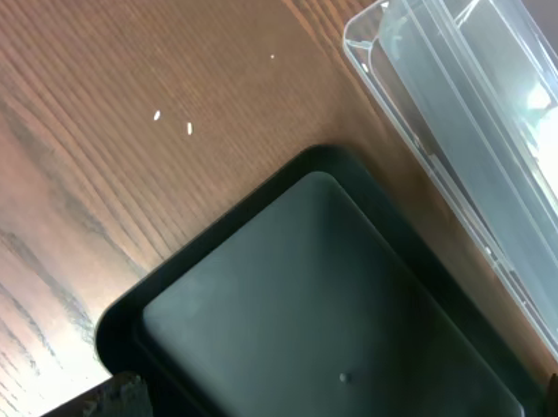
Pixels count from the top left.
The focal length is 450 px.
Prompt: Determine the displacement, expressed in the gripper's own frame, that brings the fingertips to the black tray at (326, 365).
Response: 0.013 m left, 0.139 m down, 0.163 m forward

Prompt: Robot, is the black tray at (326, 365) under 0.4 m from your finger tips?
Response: yes

